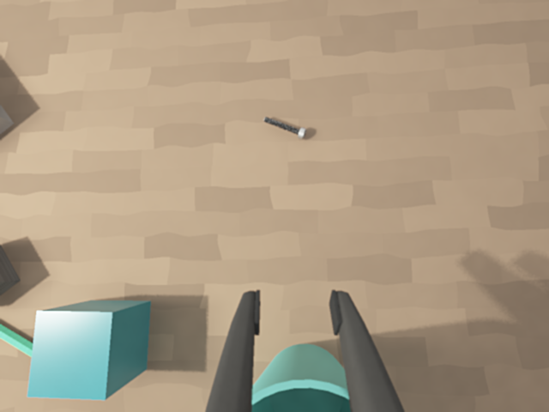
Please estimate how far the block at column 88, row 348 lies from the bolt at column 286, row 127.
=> Approximately 0.204 m
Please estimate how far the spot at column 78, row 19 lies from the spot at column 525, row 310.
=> Approximately 0.446 m
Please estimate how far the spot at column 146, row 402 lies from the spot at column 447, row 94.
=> Approximately 0.333 m
